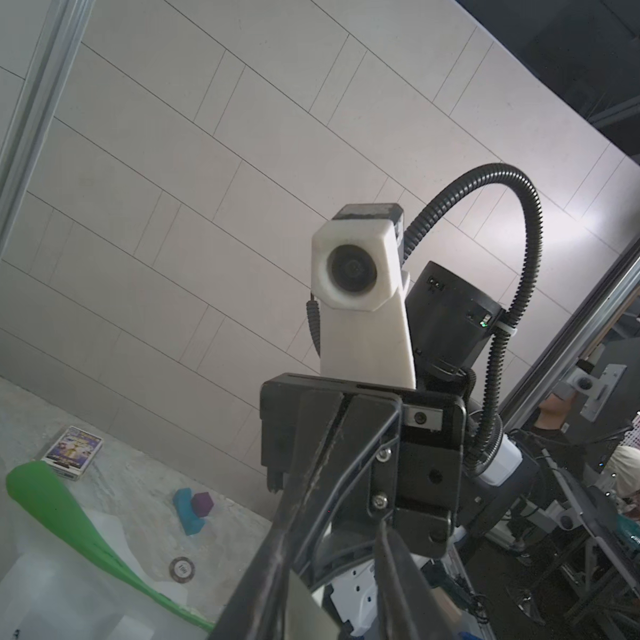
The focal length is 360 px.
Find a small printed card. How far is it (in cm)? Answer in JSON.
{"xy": [70, 454], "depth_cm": 59.1}
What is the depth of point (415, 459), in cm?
18.2
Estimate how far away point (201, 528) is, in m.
0.619
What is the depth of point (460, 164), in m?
0.626
